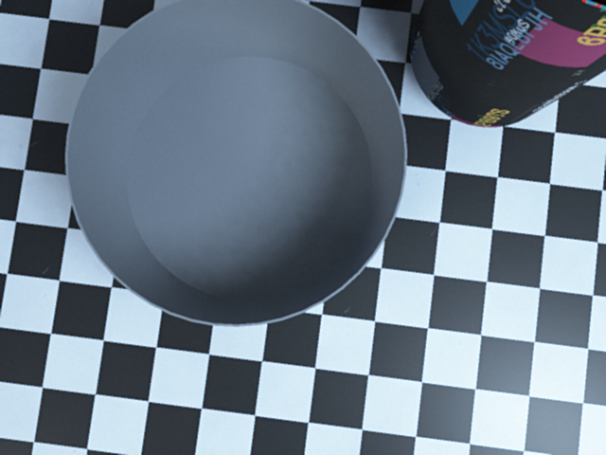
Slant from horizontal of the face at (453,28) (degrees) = 88
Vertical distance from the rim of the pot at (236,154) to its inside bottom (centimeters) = 6.8
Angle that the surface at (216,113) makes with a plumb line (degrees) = 90
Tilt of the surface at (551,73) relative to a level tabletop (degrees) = 89
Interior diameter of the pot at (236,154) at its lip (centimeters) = 16.6
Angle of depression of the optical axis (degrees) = 86
